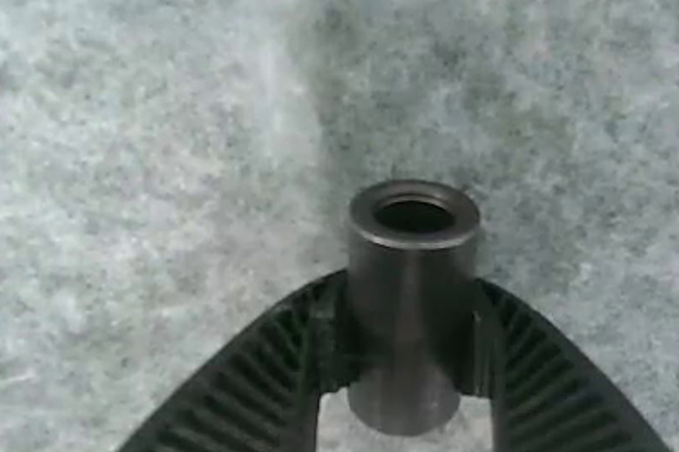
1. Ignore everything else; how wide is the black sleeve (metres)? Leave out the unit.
0.02
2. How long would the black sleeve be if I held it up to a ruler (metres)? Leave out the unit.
0.04
